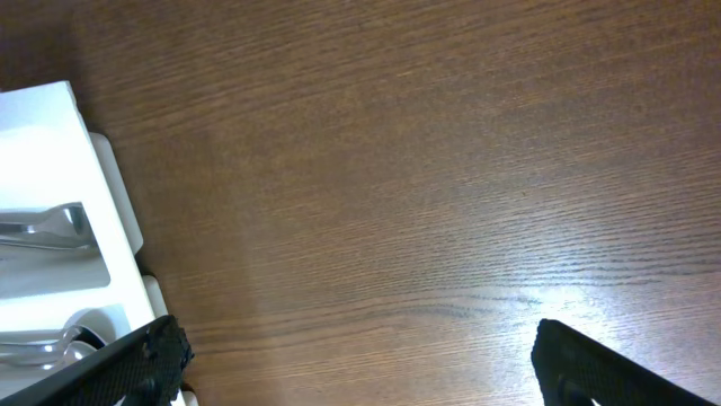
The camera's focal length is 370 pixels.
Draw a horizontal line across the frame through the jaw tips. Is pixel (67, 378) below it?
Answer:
Yes
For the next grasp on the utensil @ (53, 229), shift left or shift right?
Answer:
Left
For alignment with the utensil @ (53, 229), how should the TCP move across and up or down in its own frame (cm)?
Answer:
21.8cm to the left, 5.4cm down
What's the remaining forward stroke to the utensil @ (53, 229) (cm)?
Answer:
~15.3cm
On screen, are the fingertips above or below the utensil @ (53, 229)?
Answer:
Below
